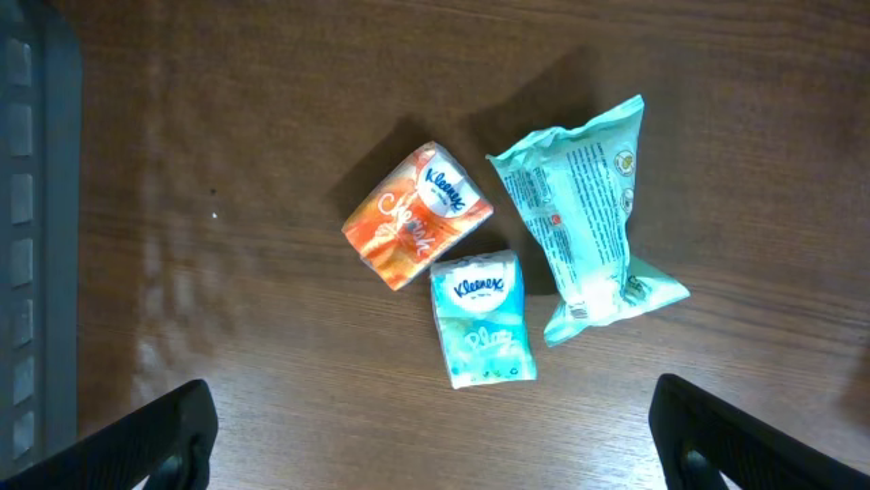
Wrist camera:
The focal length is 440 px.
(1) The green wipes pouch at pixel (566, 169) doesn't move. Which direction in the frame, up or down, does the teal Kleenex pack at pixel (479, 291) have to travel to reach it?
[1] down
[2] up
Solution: [2] up
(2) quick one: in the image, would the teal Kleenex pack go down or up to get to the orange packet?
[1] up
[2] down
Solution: [1] up
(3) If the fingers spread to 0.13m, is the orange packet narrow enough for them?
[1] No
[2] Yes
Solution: [2] Yes
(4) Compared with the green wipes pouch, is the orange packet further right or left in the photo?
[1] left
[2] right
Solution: [1] left
